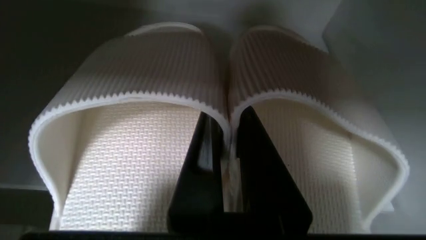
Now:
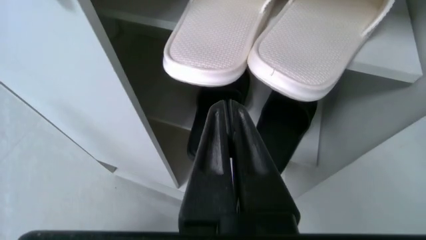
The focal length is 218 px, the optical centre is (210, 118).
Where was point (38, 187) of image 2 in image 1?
out of view
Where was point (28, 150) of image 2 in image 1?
out of view
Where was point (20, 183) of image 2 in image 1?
out of view
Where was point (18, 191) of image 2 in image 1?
out of view
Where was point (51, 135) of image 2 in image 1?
out of view
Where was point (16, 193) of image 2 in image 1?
out of view
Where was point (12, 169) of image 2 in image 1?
out of view
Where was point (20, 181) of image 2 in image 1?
out of view
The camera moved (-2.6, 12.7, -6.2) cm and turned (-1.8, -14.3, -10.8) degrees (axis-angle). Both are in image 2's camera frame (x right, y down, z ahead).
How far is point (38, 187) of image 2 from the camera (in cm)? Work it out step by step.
Match in image 1: out of view, so can't triangulate
Estimated depth ≈ 70.8 cm
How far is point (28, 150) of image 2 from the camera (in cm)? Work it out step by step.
Match in image 1: out of view, so can't triangulate
Estimated depth ≈ 78.9 cm
